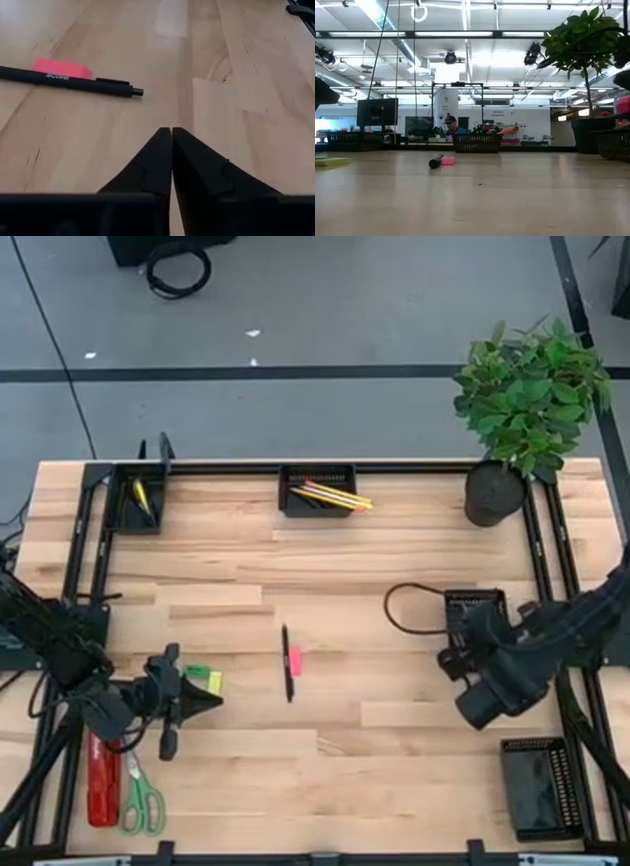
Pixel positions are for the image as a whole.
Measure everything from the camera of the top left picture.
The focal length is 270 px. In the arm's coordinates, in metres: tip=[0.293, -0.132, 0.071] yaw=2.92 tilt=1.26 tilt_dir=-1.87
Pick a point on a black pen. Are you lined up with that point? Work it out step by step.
Black pen: pixel (55, 80)
Where the gripper would land, going straight down: (136, 233)
Error right in the picture: about -0.076 m
Error up in the picture: about 0.114 m
Picture right, in the arm's axes = (cos(yaw), sin(yaw)) = (cos(2.92), sin(2.92)) = (-0.976, 0.220)
Picture up, in the arm's axes = (-sin(yaw), cos(yaw)) = (-0.220, -0.976)
Move = error right * picture right + error up * picture up = -0.076 * (-0.976, 0.220) + 0.114 * (-0.220, -0.976) = (0.049, -0.128) m
Goal = tip + move = (0.293, -0.132) + (0.049, -0.128) = (0.342, -0.260) m
Distance to move = sqrt(0.049^2 + (-0.128)^2) = 0.137 m
Lined up (within 0.02 m)? 0.137 >= 0.02, so no
